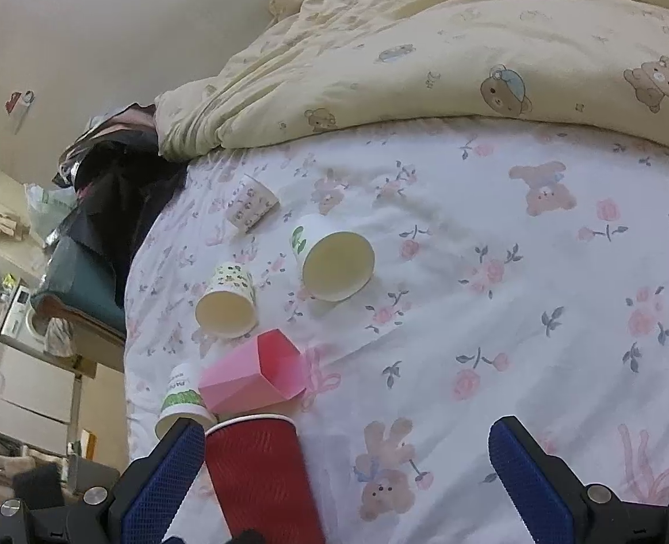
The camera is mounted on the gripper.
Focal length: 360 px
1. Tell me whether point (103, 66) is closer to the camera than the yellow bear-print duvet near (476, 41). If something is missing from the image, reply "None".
No.
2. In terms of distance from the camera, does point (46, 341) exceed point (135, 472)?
Yes.
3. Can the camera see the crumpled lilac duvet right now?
No.
